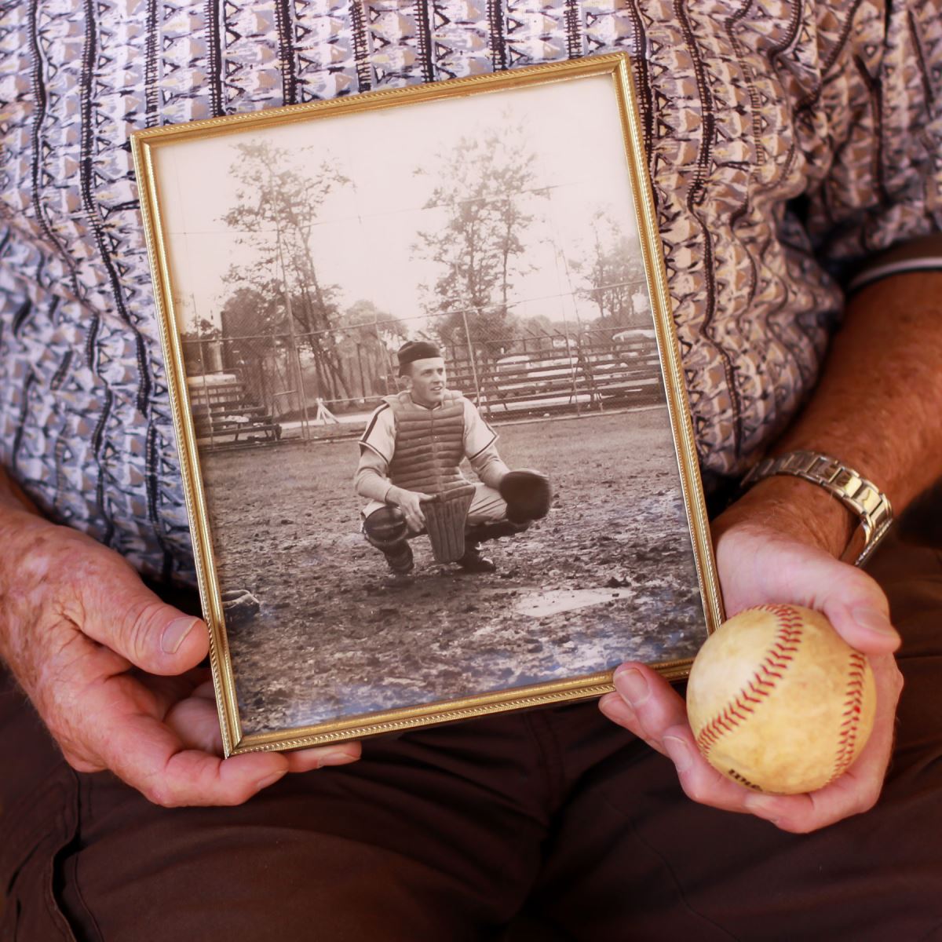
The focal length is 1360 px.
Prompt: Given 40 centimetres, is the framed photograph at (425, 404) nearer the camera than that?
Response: no

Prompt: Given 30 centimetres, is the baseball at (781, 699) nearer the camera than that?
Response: no

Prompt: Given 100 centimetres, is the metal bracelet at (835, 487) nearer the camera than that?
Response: yes

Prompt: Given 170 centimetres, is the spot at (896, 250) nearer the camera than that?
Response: yes

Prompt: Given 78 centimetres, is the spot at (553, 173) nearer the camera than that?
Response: yes

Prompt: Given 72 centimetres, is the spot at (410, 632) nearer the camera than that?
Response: yes

